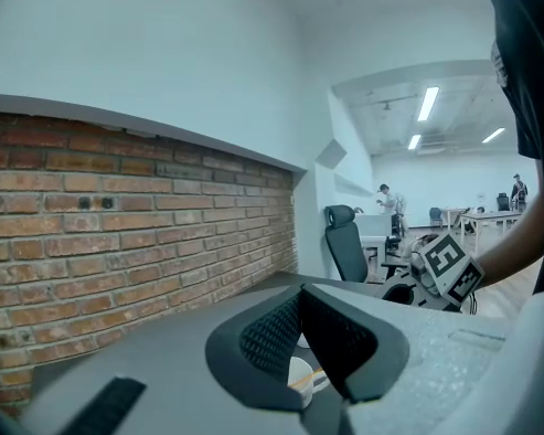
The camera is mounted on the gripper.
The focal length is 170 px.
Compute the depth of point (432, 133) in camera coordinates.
Point (432, 133) sits about 3249 mm away.

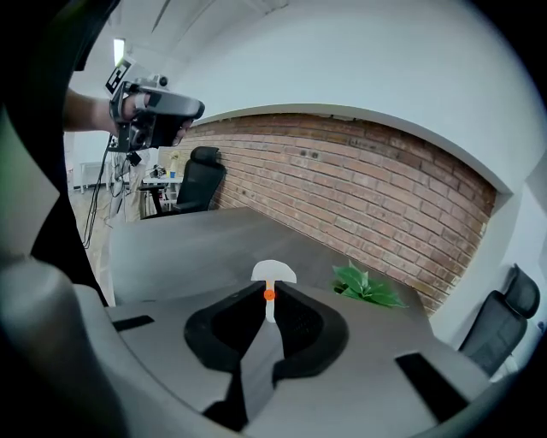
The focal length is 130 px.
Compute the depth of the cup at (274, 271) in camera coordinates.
The cup at (274, 271) sits about 302 mm away.

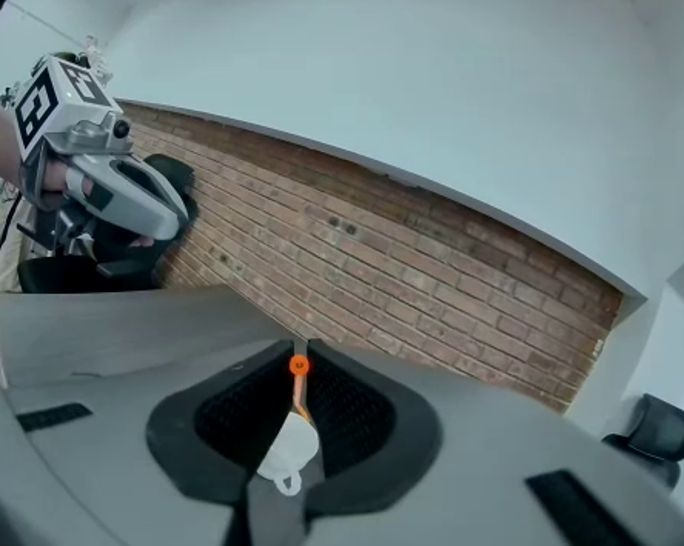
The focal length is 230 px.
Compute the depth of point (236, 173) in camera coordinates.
Point (236, 173) sits about 917 mm away.

